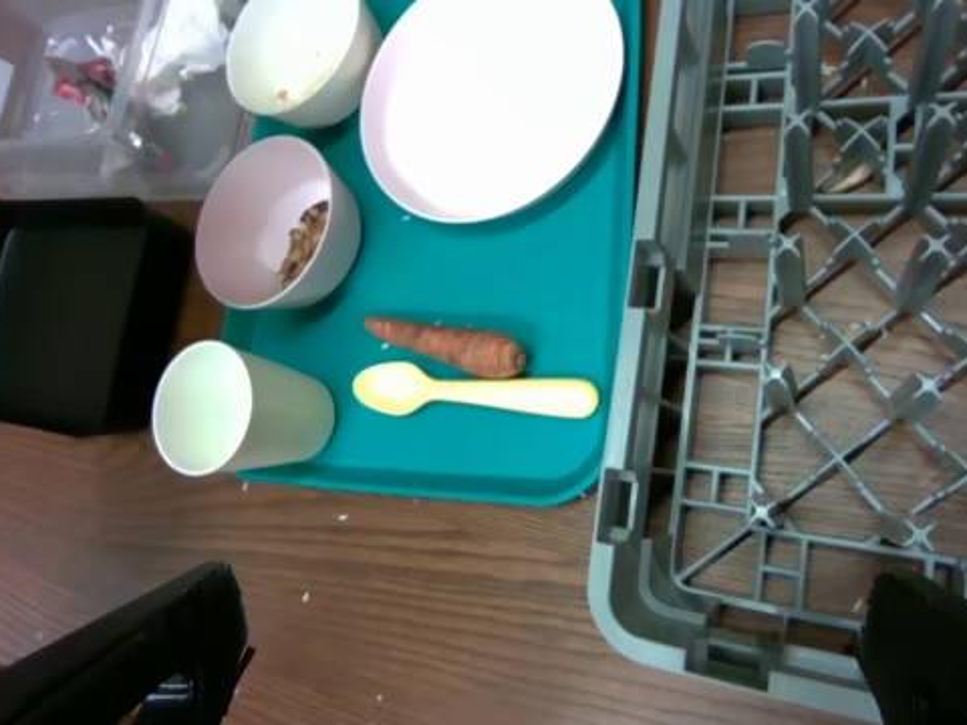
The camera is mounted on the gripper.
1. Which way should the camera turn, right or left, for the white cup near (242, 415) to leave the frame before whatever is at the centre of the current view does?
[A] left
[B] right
[B] right
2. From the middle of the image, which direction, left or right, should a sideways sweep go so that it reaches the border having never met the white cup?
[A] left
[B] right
[B] right
